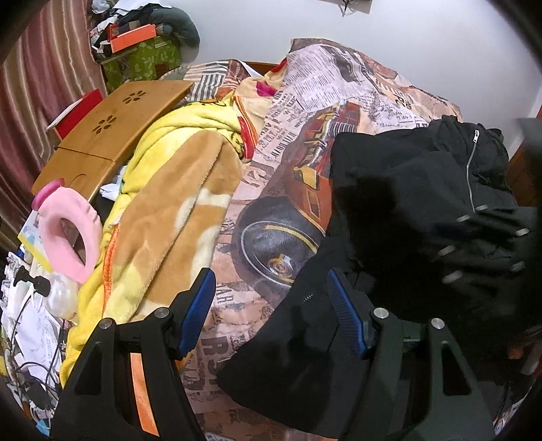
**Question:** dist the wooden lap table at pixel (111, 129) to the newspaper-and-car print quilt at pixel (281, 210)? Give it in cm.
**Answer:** 47.2

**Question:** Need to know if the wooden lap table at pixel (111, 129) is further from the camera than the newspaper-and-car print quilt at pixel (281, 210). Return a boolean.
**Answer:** true

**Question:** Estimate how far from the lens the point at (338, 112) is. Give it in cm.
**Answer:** 41.0

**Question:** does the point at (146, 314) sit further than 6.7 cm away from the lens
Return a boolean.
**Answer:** true

